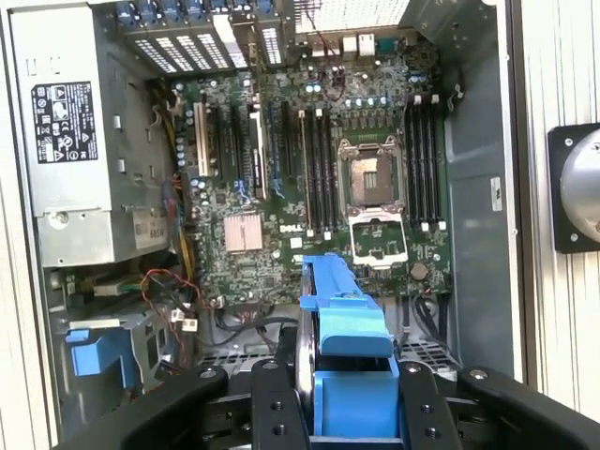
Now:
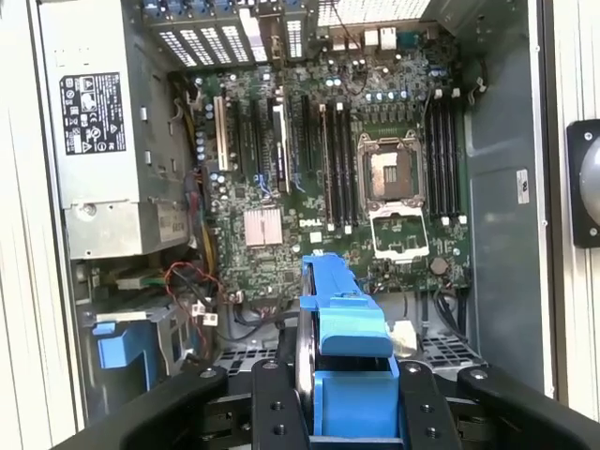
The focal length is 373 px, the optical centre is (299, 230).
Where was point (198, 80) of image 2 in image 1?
[178, 86]
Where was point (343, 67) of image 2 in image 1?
[322, 73]
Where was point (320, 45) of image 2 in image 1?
[300, 51]
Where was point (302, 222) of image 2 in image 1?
[282, 228]
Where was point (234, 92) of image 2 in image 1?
[215, 98]
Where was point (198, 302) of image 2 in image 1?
[176, 308]
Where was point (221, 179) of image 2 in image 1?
[202, 185]
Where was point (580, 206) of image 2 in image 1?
[561, 212]
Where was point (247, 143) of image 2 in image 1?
[227, 149]
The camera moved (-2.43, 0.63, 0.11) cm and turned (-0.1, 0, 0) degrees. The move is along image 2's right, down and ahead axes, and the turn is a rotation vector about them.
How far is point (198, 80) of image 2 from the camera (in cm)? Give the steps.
Match in image 1: (178, 86)
Lens distortion: small
Corrected for the turn = (178, 86) rotated by (0.1, 0, 0) degrees = (178, 85)
Shift in x = 178 - 198 = -20 px
Pixels from centre = 178 - 299 = -121 px
Depth = (focal length × move right - pixels from centre × move ahead) / shift = (373 × (-2.43) - (-121) × 0.11) / (-20) = (-906.39 - (-13.31)) / (-20) = -893.08 / (-20) = 44.7 cm
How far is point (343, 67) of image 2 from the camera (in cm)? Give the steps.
Match in image 1: (322, 73)
Lens distortion: small
Corrected for the turn = (322, 73) rotated by (0.1, 0, 0) degrees = (322, 72)
Shift in x = 322 - 343 = -21 px
Pixels from centre = 322 - 299 = 23 px
Depth = (focal length × move right - pixels from centre × move ahead) / shift = (373 × (-2.43) - 23 × 0.11) / (-21) = (-906.39 - 2.53) / (-21) = -908.92 / (-21) = 43.3 cm
